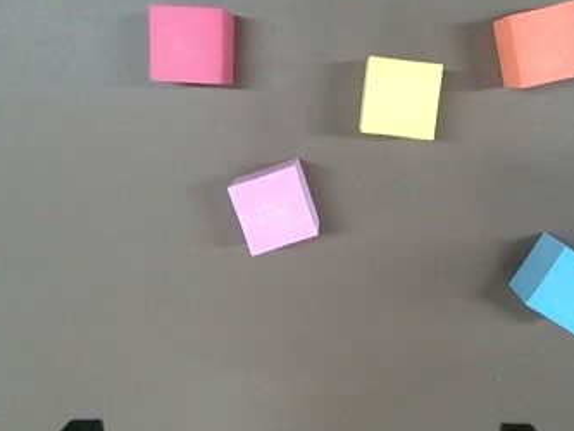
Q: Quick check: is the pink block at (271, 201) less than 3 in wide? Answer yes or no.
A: Yes.
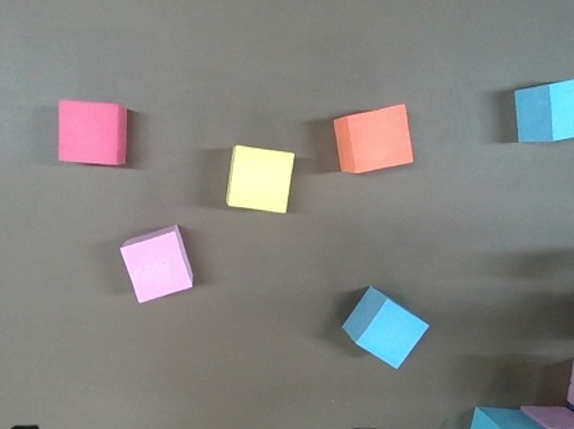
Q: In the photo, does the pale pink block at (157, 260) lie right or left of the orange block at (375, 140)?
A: Left.
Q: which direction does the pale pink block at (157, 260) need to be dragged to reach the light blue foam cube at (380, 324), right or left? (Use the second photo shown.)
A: Right.
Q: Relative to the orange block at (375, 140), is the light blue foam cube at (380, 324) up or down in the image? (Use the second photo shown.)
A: Down.
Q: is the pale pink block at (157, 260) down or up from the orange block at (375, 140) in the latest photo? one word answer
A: Down.
